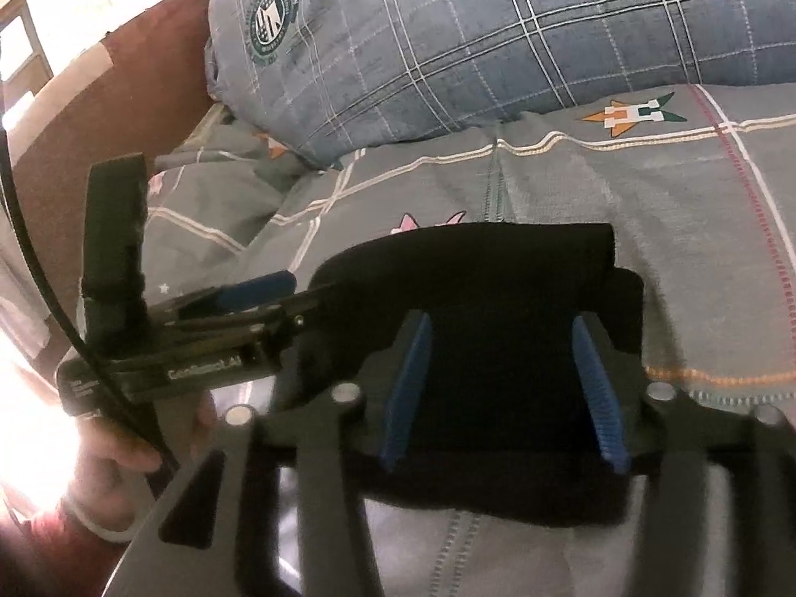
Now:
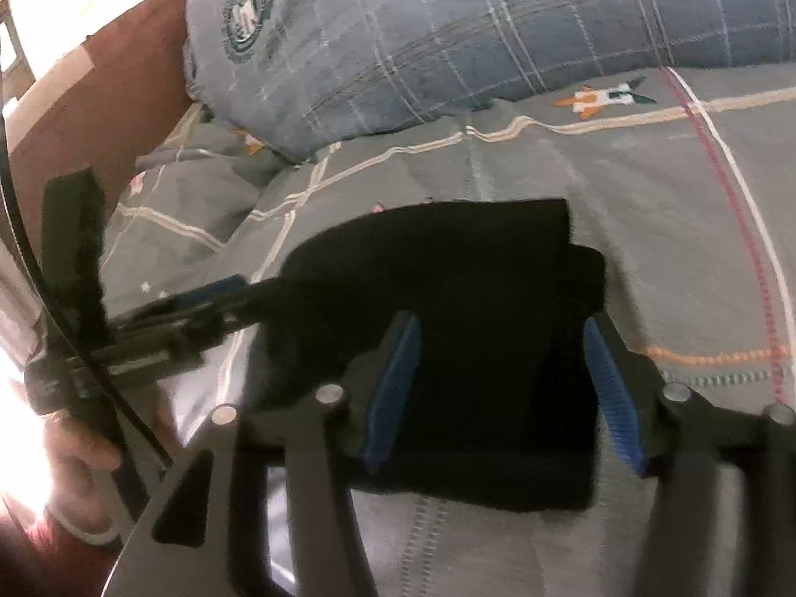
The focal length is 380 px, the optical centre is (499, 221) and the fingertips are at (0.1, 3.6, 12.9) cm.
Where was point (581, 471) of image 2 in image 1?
[607, 483]
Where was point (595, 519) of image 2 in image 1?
[626, 534]
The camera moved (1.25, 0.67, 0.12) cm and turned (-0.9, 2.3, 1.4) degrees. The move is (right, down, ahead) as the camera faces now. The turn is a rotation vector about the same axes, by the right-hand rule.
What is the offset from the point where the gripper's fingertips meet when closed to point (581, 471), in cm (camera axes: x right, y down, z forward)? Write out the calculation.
In image 1: (607, 483)
Lens distortion: too large to triangulate
Depth by eye ≈ 11.8 cm
Right of the camera ≈ 3.1 cm
Down from the camera ≈ 9.4 cm
From the fingertips = (right, down, depth) - fingertips = (3.1, 9.4, 11.8) - (0.1, 3.6, 12.9) = (3.0, 5.8, -1.1) cm
Is that point where the fingertips would close? no
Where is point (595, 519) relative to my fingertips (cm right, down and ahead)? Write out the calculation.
In image 1: (626, 534)
Lens distortion: too large to triangulate
Depth by eye ≈ 11.1 cm
Right of the camera ≈ 3.7 cm
Down from the camera ≈ 11.7 cm
From the fingertips = (right, down, depth) - fingertips = (3.7, 11.7, 11.1) - (0.1, 3.6, 12.9) = (3.6, 8.1, -1.8) cm
Is that point where the fingertips would close? no
